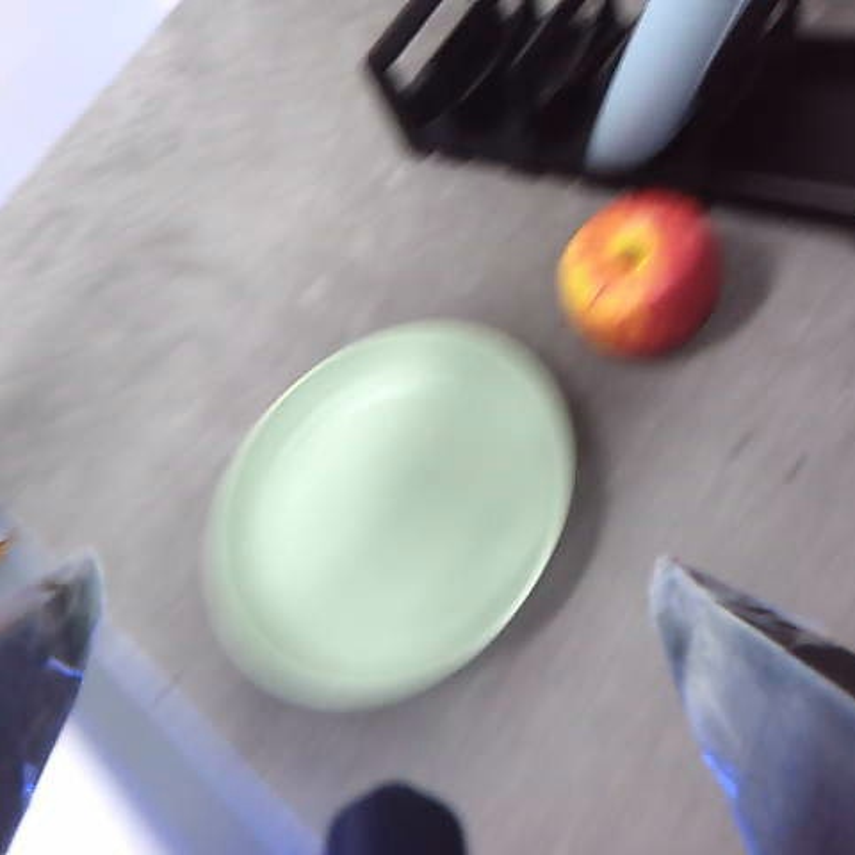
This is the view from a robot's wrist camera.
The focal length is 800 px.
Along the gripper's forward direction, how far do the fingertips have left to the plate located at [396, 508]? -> 0.27 meters
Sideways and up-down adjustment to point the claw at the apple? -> 0.12 meters to the right; 0.01 meters up
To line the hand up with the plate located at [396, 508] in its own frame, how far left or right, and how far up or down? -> 0.01 meters to the right; 0.13 meters down
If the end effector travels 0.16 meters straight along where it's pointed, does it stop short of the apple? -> Yes
